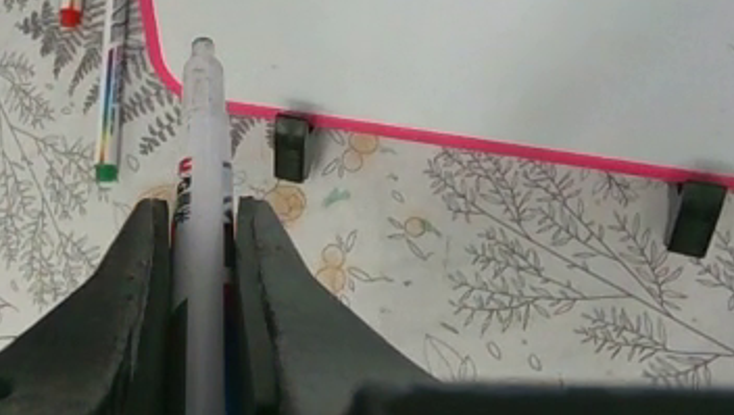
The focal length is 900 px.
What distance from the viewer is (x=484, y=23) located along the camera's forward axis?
32.9 cm

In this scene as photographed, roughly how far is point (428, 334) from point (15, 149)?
219 mm

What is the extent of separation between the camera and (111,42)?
0.417m

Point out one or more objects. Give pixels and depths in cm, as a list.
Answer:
- pen (199, 119): 15.0 cm

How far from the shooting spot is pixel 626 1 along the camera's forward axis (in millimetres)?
308

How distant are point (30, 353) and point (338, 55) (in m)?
0.286

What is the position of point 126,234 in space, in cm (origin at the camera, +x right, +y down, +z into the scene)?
(-3.4, 0.4, 12.3)

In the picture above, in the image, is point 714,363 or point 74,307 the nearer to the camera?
point 74,307

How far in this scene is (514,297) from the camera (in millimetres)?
379

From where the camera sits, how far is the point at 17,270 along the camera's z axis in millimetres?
423

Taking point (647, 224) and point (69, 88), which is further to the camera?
point (69, 88)

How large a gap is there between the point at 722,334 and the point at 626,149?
79mm

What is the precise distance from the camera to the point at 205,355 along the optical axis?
0.103 meters

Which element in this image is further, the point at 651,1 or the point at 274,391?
the point at 651,1

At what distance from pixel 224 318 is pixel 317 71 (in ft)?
0.868

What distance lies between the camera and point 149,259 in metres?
0.112

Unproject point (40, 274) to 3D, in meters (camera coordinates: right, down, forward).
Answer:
(-0.157, 0.033, 0.420)

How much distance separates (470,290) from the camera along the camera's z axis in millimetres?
382
